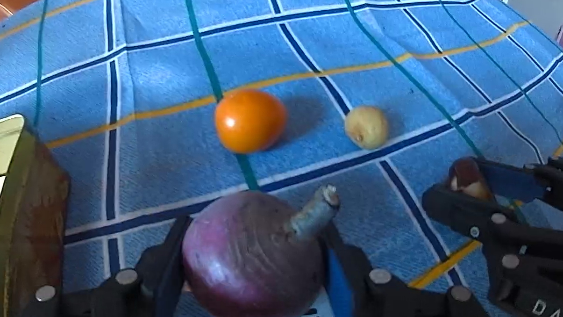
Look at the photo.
### Suppose the small yellow-green fruit seen at 367,127 and a cup placed at the exact middle of the image trade positions. Which way does the small yellow-green fruit seen at 367,127 travel, right or left?
[A] right [B] left
[B]

### If they were matching objects, which would take up more pixels in this wrist-camera shot, the grey stem seen at 315,213 or the orange fruit seen at 250,127?
[A] the grey stem [B] the orange fruit
[A]

### Which thirds line would the small yellow-green fruit seen at 367,127 have to cross the centre of the frame to reach: right or left?
[A] left [B] right
[A]

